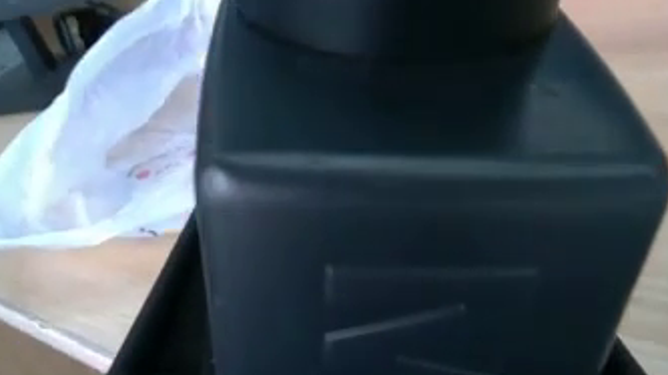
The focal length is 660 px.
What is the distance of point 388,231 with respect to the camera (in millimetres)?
53

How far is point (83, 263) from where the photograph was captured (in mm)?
455

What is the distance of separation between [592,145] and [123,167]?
0.557 m

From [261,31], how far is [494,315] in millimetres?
35

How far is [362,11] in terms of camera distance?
5.9 cm

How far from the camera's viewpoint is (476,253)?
54 millimetres

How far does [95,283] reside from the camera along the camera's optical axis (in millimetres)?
427

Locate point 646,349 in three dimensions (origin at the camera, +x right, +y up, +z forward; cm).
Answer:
(12.6, -6.6, 26.8)

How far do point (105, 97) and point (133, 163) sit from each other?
0.063m

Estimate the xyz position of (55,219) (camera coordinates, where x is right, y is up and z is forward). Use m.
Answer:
(-0.199, -0.024, 0.452)

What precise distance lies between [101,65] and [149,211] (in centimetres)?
21.9

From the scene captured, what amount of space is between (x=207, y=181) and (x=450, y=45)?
0.085ft

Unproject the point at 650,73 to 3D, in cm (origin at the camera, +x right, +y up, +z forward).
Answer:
(20.8, 7.5, 44.8)

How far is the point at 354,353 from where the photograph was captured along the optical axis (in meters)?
0.060

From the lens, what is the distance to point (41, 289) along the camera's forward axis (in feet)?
1.444

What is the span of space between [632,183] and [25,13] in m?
0.956

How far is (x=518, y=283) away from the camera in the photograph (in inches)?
2.20

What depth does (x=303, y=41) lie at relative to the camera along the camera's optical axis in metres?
0.062
